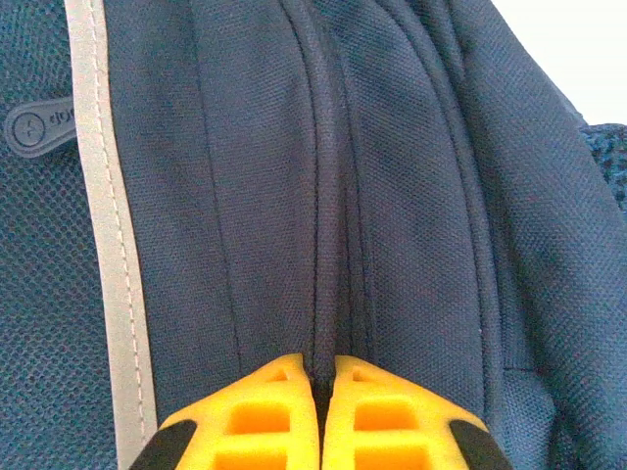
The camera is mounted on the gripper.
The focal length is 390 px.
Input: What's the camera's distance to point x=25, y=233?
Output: 112 millimetres
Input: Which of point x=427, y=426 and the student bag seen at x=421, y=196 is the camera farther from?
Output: The student bag seen at x=421, y=196
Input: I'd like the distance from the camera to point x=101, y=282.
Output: 114 millimetres
